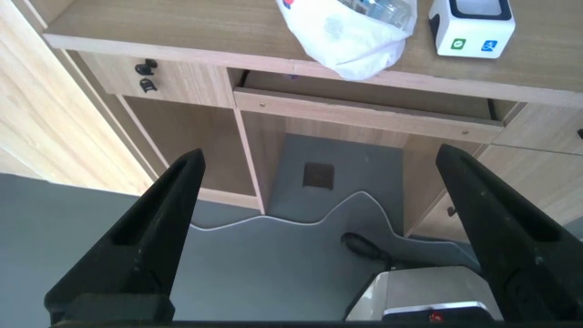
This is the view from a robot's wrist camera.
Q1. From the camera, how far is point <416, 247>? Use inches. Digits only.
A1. 39.3

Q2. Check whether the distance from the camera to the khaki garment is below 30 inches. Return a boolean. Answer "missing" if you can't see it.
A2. missing

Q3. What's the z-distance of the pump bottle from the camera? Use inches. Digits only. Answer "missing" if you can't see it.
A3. missing

